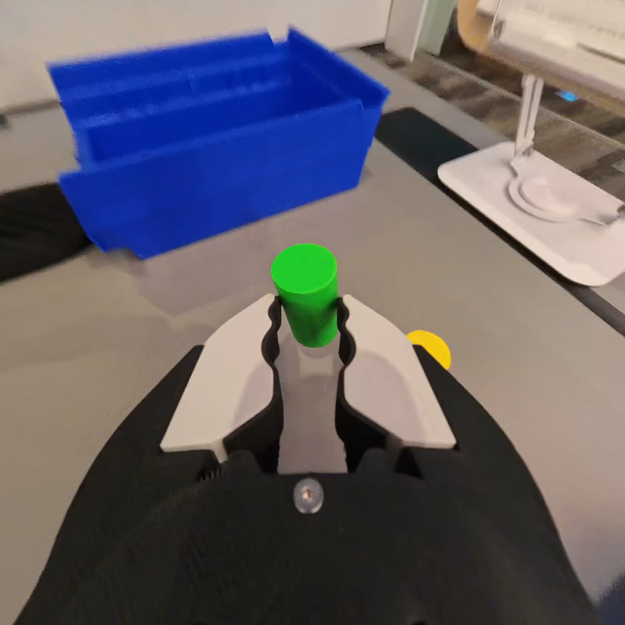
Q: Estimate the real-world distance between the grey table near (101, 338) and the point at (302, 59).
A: 398 millimetres
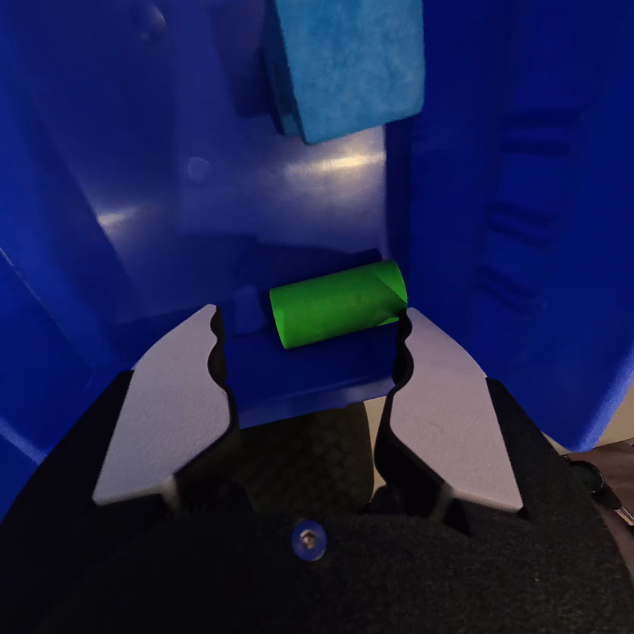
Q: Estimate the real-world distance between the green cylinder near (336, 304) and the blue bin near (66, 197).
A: 120 millimetres
